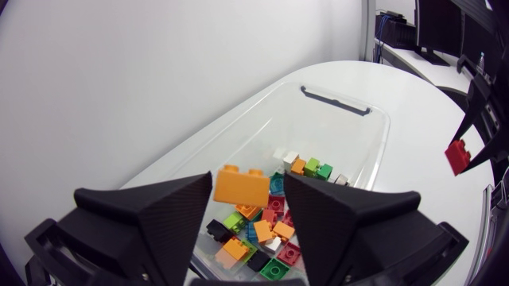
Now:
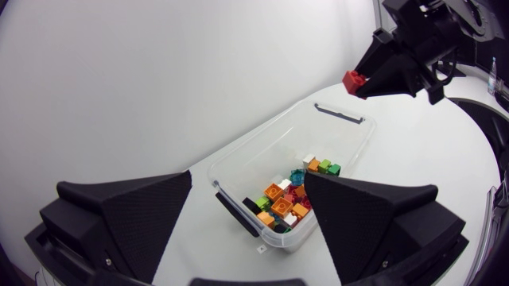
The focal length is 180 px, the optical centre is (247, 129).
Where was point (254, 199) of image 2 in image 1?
[222, 217]
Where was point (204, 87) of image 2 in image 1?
[156, 68]
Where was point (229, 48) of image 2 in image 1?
[189, 18]
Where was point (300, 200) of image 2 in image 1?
[282, 216]
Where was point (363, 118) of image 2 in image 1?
[370, 109]
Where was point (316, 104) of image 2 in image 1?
[302, 87]
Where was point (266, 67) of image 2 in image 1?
[235, 43]
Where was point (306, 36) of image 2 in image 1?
[283, 9]
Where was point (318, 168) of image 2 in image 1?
[304, 170]
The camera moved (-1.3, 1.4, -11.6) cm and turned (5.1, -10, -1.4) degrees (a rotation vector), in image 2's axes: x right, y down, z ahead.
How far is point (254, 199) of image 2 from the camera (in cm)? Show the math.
Match in image 1: (222, 217)
Lens distortion: too large to triangulate
Depth by eye ≈ 38.1 cm
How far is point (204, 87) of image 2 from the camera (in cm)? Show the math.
Match in image 1: (156, 68)
Lens distortion: too large to triangulate
Depth by eye ≈ 53.5 cm
